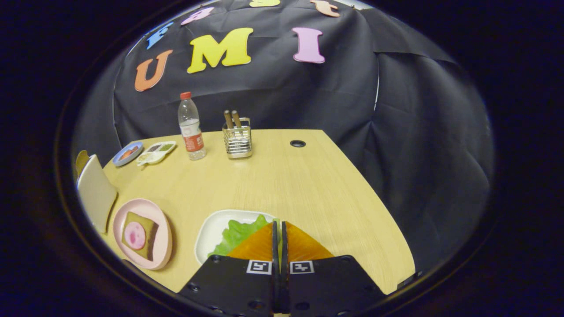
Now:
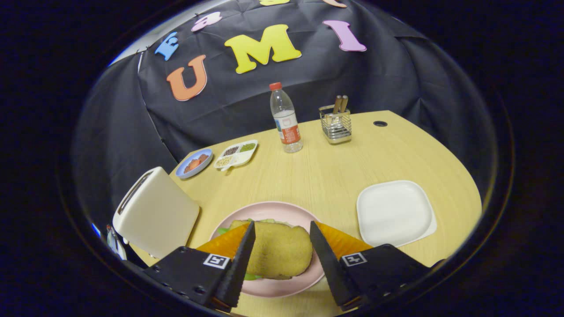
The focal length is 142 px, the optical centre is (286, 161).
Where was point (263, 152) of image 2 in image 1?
[174, 155]
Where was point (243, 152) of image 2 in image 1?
[160, 151]
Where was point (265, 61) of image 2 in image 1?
[214, 64]
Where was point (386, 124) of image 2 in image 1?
[304, 145]
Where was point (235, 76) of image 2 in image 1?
[185, 75]
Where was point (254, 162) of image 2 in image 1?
[163, 163]
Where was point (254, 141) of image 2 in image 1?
[173, 143]
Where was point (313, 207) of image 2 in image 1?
[177, 214]
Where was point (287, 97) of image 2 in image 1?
[194, 107]
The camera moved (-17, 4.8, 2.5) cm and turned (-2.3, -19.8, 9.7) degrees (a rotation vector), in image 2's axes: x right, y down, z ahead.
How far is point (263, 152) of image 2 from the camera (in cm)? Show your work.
In image 1: (174, 155)
Lens distortion: too large to triangulate
Estimated depth ~ 48.7 cm
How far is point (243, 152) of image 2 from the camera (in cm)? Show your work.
In image 1: (160, 151)
Lens distortion: too large to triangulate
Estimated depth ~ 49.1 cm
